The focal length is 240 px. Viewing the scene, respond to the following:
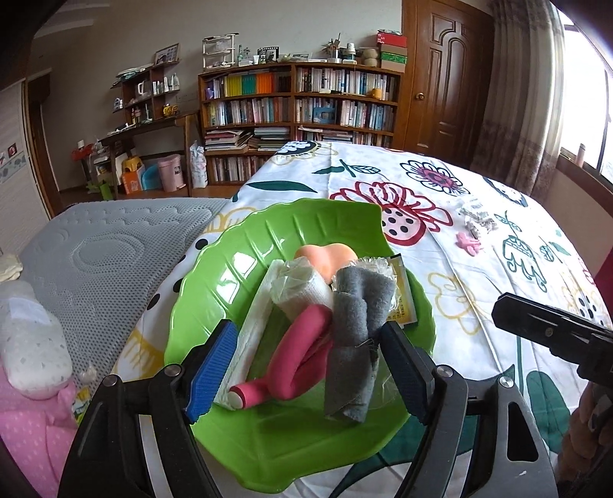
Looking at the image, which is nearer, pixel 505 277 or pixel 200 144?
pixel 505 277

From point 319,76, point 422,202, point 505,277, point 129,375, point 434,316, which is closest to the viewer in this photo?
point 129,375

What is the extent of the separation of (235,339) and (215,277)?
0.079m

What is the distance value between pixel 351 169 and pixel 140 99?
2.474 metres

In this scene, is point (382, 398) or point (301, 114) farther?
point (301, 114)

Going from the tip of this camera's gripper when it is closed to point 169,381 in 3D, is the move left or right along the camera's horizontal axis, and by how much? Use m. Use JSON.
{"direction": "left", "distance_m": 0.048}

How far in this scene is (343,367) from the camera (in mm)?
106

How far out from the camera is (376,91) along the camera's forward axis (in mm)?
1359

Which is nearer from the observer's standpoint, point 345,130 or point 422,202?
point 422,202

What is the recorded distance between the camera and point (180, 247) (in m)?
0.733

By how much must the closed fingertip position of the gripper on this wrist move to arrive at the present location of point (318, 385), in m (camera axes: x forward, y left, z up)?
(0.005, -0.007, -0.045)

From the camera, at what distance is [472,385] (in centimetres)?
6.1

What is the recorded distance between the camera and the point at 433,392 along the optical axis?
2.46 inches

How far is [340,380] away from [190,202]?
1.108m

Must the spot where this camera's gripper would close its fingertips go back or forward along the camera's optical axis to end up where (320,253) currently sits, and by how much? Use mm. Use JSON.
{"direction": "forward", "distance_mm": 57}

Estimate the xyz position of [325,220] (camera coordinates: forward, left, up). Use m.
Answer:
(0.245, -0.019, 0.042)

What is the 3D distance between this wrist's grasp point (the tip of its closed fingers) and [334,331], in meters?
0.019

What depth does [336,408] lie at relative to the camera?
0.325 feet

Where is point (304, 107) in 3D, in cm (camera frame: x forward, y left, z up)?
(156.0, 2.2, 118.6)

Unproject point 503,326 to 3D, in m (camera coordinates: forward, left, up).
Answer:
(0.095, -0.111, -0.037)

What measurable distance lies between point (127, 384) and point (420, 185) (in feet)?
1.502

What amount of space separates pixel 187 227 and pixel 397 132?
5.391 ft

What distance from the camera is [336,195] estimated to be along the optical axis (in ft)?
1.076

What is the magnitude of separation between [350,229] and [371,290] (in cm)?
12.7

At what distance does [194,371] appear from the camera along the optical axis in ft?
0.234

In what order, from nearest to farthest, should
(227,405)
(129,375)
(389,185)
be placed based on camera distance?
1. (227,405)
2. (129,375)
3. (389,185)

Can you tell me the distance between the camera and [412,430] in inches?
4.62
